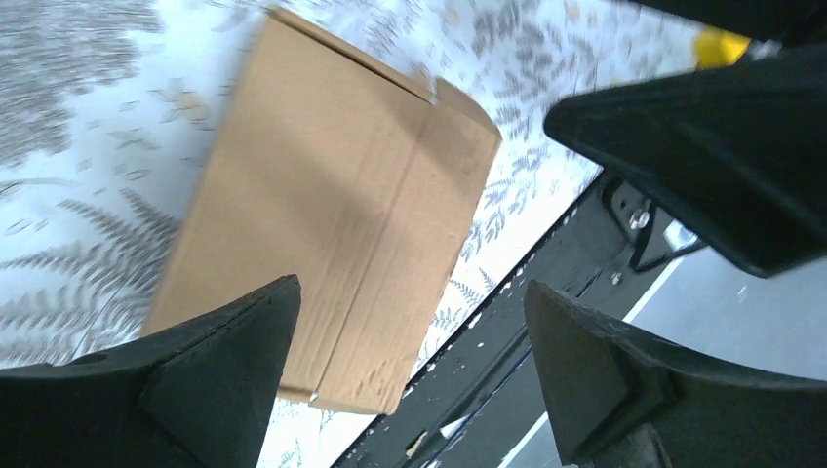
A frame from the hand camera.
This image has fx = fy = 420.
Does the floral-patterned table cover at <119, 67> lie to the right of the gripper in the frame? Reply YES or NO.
NO
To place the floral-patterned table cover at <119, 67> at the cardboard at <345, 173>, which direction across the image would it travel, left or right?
right
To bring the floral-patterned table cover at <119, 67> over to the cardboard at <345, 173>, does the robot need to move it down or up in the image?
down
